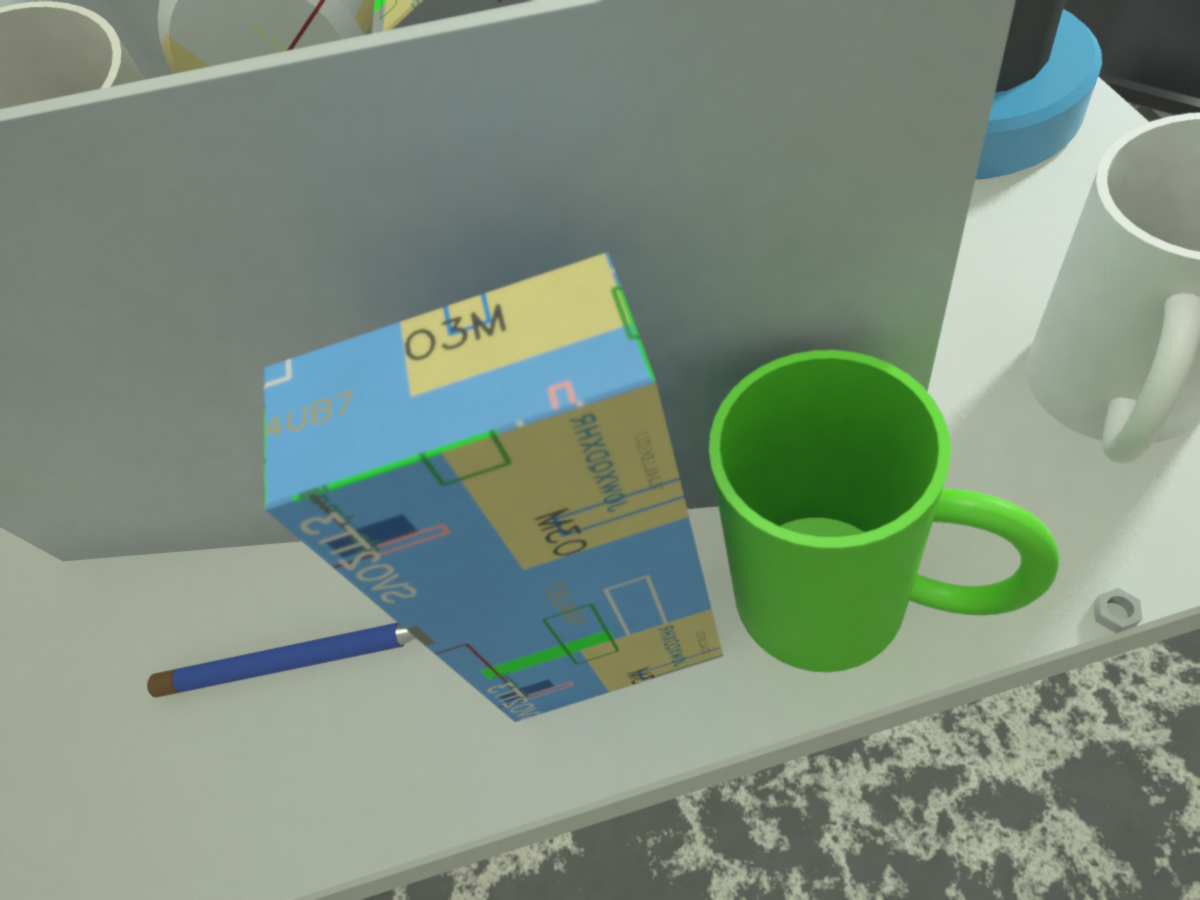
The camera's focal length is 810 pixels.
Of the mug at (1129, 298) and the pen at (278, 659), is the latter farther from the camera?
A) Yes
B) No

A

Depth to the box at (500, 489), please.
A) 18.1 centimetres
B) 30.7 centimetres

A

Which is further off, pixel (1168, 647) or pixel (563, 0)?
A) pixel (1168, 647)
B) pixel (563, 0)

A

